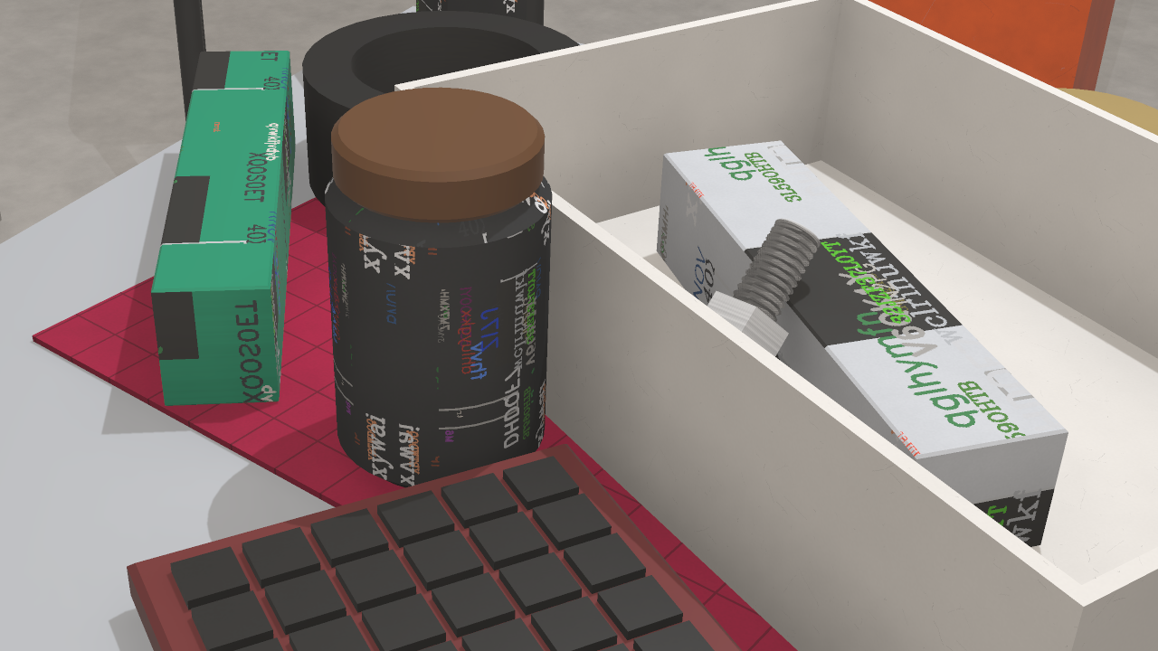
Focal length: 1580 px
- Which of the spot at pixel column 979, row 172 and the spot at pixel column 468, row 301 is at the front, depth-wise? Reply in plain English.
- Closer: the spot at pixel column 468, row 301
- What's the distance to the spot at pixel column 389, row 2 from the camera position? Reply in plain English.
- Approximately 2.727 m.
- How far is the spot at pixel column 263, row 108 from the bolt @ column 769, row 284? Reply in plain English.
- I'd say 0.220 m.
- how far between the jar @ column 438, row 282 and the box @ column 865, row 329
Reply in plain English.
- Roughly 0.132 m in a straight line.
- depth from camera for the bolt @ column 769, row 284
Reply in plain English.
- That's 0.472 m.
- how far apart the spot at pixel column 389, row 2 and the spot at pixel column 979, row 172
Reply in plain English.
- The distance is about 2.251 m.
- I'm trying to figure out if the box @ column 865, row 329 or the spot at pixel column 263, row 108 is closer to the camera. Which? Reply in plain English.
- It looks like the box @ column 865, row 329 is nearer.
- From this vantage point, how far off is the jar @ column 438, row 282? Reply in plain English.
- Its depth is about 0.421 m.
